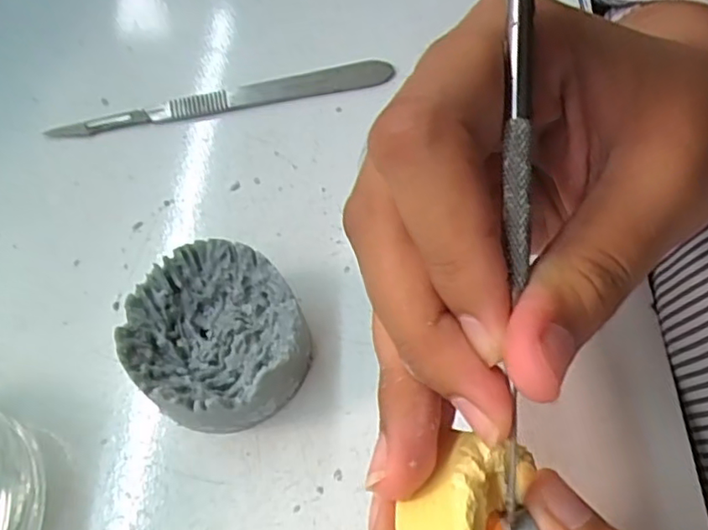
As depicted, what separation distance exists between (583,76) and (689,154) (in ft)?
0.088

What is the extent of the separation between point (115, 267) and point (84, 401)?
48mm

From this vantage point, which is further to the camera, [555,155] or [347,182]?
[347,182]

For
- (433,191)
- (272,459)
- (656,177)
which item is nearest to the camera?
(433,191)

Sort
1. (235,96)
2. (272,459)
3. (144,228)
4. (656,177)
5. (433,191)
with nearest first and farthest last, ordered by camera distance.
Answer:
1. (433,191)
2. (656,177)
3. (272,459)
4. (144,228)
5. (235,96)

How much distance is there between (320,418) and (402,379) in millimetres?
73

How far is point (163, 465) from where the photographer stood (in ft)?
0.586

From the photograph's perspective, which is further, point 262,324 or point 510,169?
point 262,324

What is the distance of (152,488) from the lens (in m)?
0.176

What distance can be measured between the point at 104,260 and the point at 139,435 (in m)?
0.066

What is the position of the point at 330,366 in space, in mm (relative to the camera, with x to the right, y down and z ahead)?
(-7, 32, 192)

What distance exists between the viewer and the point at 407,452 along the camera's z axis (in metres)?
0.111

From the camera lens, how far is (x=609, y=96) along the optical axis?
12.5cm

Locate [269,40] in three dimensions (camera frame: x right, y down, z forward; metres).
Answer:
(-0.053, -0.141, 0.384)

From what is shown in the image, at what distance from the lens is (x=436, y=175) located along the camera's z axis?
10.0cm

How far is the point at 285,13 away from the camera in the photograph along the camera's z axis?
359mm

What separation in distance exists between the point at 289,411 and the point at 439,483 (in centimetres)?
8.0

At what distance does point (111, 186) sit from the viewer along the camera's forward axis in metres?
0.232

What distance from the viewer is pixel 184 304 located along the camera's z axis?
0.188 metres

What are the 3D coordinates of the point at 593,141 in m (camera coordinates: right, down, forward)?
(0.050, -0.026, 0.127)

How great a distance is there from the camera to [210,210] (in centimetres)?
22.4

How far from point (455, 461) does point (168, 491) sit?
3.84 inches
